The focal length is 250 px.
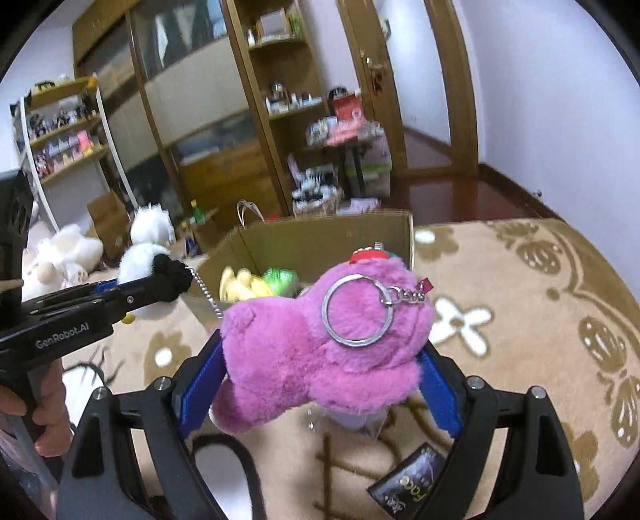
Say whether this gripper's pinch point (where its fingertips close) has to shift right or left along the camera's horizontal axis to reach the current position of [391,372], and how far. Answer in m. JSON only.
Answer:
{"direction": "right", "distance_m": 0.026}

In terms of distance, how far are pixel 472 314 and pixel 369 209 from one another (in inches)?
40.13

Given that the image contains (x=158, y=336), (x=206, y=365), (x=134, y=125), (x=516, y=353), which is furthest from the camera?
(x=134, y=125)

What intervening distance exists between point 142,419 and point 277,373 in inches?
2.05

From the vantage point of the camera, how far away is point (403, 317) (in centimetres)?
8.6

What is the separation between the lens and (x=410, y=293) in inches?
3.48

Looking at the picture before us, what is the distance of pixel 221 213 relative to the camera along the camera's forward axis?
1.531m

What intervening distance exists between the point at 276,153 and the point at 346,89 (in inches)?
29.40

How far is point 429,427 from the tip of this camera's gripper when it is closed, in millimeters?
148

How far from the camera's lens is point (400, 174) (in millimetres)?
1790

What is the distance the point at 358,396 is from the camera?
0.082 metres

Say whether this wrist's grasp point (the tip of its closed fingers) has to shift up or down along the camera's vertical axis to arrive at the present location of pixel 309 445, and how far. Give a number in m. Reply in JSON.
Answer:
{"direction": "down", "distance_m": 0.133}

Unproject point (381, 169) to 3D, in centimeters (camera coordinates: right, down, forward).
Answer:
(38.3, -59.4, 141.1)

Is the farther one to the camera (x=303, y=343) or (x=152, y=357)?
(x=152, y=357)

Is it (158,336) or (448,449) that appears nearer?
(448,449)

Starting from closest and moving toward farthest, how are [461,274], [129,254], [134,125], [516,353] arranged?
[129,254], [516,353], [461,274], [134,125]

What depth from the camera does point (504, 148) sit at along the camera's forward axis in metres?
1.233

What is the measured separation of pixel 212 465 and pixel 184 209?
1.631 m

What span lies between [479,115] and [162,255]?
218.2 cm

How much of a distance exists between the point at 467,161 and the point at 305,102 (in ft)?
4.515

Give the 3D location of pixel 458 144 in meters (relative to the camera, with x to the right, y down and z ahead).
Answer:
(1.105, -0.966, 1.565)

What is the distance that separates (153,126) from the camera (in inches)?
42.95

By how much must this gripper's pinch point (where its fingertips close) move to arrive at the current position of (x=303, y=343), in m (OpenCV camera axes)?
(-0.007, -0.007, -0.040)

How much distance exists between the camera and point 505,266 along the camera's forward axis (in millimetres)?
282

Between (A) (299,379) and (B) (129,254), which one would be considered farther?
(B) (129,254)

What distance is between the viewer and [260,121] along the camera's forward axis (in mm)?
1100

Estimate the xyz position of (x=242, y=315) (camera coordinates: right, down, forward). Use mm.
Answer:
(-30, 19, 93)
